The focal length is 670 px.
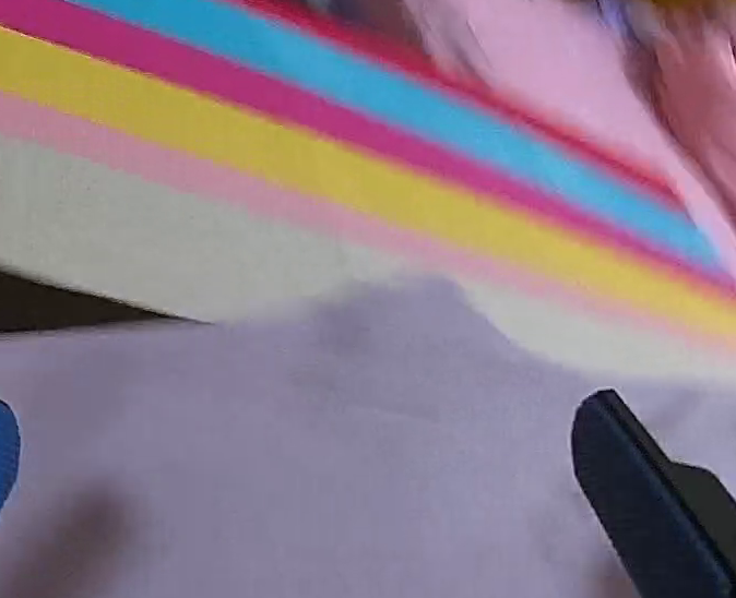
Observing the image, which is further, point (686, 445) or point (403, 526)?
point (686, 445)

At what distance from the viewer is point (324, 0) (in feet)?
3.494

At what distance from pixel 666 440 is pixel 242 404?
19.1cm

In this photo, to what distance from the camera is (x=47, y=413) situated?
5.41 inches

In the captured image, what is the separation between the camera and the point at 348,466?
0.578 feet

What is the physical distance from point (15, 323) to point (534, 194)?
1.031 feet

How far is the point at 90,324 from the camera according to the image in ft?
0.623

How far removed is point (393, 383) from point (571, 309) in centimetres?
17.6

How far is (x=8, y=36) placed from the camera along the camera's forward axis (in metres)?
0.238

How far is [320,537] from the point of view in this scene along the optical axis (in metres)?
0.160

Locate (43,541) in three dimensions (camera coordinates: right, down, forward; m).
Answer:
(-0.065, 0.052, 0.122)

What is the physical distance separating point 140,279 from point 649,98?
4.035 ft

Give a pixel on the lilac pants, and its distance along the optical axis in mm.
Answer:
[280, 534], 155 mm

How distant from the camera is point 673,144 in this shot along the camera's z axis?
1103 mm

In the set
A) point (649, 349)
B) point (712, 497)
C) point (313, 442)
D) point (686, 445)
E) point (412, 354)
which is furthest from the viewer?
point (649, 349)

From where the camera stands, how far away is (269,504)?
0.157 m

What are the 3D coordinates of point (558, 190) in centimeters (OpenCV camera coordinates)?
(12.6, -6.9, 42.9)

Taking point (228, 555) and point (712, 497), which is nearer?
point (712, 497)
